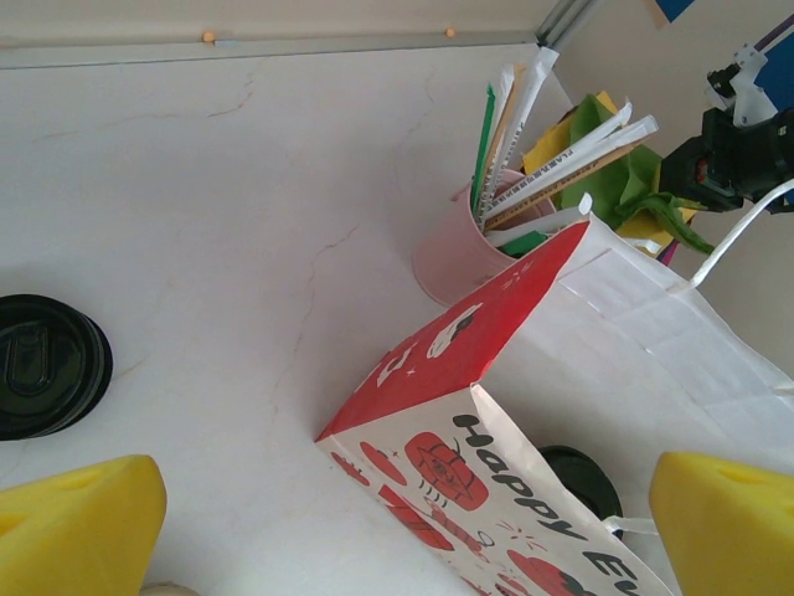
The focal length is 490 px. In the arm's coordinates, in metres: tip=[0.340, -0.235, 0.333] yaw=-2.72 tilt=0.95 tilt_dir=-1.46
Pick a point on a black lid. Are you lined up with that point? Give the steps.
Black lid: pixel (56, 359)
Spot straight below the gripper: (236, 514)
Offset right in the image ≈ -0.129 m
Offset up in the image ≈ 0.091 m
Image right, in the arm's axes = (cos(yaw), sin(yaw)) = (cos(-2.72), sin(-2.72)) = (-0.912, -0.409)
Image up, in the arm's axes = (-sin(yaw), cos(yaw)) = (0.409, -0.912)
Move = offset right · image right + offset up · image up = -0.129 · (-0.912, -0.409) + 0.091 · (0.409, -0.912) = (0.155, -0.030) m
Target = tip + move = (0.340, -0.235) + (0.155, -0.030) = (0.495, -0.265) m
Length of the move = √(0.155² + (-0.030)²) = 0.158 m
Lined up (within 0.02 m)? 0.158 ≥ 0.02, so no
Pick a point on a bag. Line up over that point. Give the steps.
Bag: pixel (602, 350)
Spot straight below the gripper: (236, 514)
Offset right in the image ≈ 0.188 m
Offset up in the image ≈ 0.090 m
Image right, in the arm's axes = (cos(yaw), sin(yaw)) = (cos(-2.72), sin(-2.72)) = (-0.912, -0.409)
Image up, in the arm's axes = (-sin(yaw), cos(yaw)) = (0.409, -0.912)
Move = offset right · image right + offset up · image up = 0.188 · (-0.912, -0.409) + 0.090 · (0.409, -0.912) = (-0.135, -0.159) m
Target = tip + move = (0.340, -0.235) + (-0.135, -0.159) = (0.205, -0.394) m
Length of the move = √((-0.135)² + (-0.159)²) = 0.209 m
Lined up already (within 0.02 m)? 0.209 ≥ 0.02, so no
